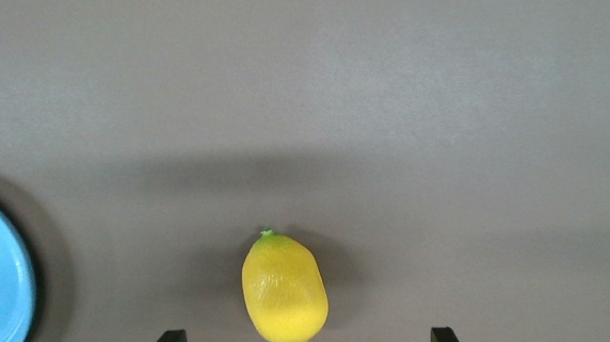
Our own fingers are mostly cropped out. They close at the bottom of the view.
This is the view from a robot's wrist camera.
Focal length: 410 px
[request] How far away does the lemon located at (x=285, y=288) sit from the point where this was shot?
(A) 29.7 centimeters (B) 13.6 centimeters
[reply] A
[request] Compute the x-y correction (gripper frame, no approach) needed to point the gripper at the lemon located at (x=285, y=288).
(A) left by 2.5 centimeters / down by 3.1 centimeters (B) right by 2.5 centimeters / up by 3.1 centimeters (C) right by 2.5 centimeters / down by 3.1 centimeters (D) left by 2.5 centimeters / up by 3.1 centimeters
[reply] A
